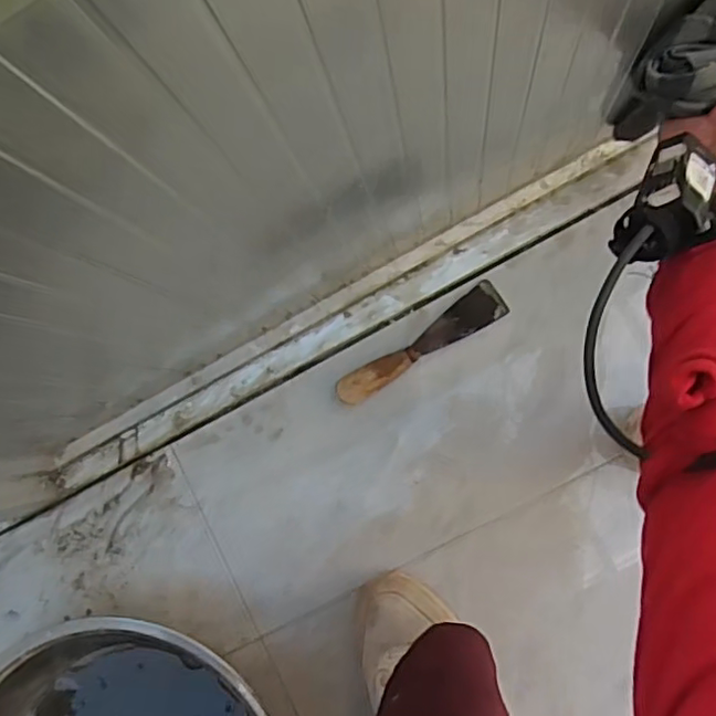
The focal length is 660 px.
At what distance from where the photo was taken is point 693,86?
1.328 ft

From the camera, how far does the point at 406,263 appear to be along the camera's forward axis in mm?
627

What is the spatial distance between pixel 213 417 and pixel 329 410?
0.394ft

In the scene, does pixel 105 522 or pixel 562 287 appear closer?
pixel 562 287

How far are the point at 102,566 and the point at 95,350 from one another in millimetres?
221

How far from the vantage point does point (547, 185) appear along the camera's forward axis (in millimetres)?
610

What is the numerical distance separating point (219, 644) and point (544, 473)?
0.356 metres

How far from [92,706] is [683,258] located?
0.665 metres

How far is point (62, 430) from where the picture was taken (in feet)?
2.190

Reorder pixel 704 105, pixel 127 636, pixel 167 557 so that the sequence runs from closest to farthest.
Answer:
pixel 704 105 → pixel 127 636 → pixel 167 557

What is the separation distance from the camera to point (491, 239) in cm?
62.6

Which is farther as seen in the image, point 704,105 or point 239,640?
point 239,640

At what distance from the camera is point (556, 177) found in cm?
60.8

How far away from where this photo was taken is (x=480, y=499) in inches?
24.49

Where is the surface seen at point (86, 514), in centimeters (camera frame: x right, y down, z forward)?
(-28.1, 16.2, 68.2)

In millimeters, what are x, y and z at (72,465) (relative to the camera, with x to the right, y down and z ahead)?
(-293, 111, 676)

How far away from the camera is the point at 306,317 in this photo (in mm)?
637

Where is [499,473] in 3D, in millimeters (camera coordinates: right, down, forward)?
(134, 109, 620)

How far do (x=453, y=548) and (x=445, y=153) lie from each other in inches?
16.27

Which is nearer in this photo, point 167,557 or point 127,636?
point 127,636

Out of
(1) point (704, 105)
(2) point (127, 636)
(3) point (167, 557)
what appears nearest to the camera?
(1) point (704, 105)

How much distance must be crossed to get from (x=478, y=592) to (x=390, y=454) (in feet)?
0.494

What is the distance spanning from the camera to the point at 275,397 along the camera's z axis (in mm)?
656
